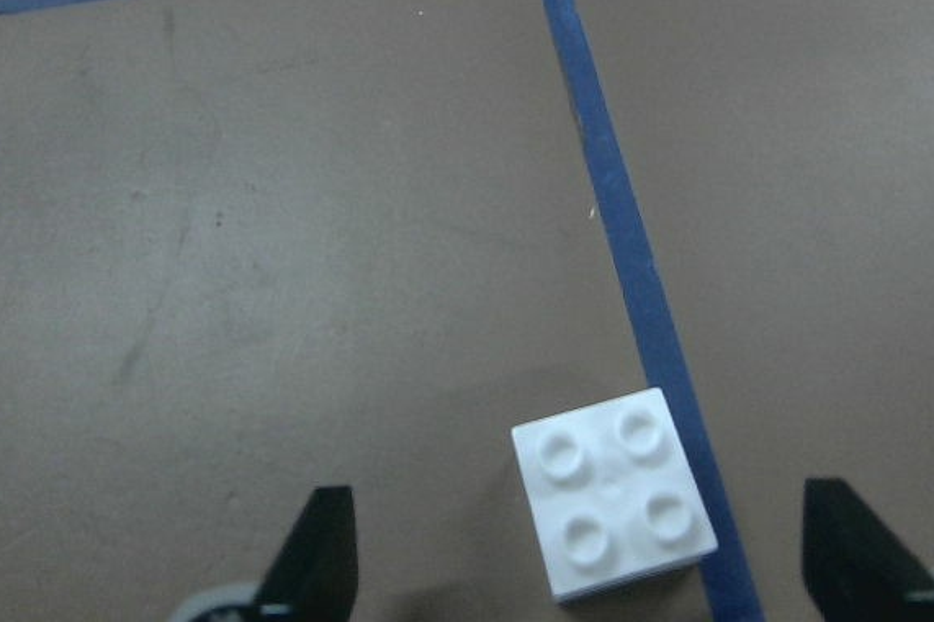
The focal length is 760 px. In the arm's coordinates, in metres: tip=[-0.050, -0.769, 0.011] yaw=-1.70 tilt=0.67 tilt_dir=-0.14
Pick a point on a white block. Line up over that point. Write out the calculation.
White block: at (607, 478)
Spot straight below the gripper: (574, 503)
Offset right in the image ≈ 0.006 m
Offset up in the image ≈ 0.001 m
Image right, in the arm's axes = (cos(yaw), sin(yaw)) = (cos(-1.70), sin(-1.70)) = (-0.129, -0.992)
Image up, in the arm's axes = (-sin(yaw), cos(yaw)) = (0.992, -0.129)
Move = offset right × image right + offset up × image up = 0.006 × (-0.129, -0.992) + 0.001 × (0.992, -0.129) = (0.000, -0.006) m
Goal = tip + move = (-0.050, -0.769) + (0.000, -0.006) = (-0.050, -0.775) m
Distance to move = √(0.000² + (-0.006)²) = 0.006 m
Lined up before moving (within 0.02 m)? 0.006 < 0.02, so yes
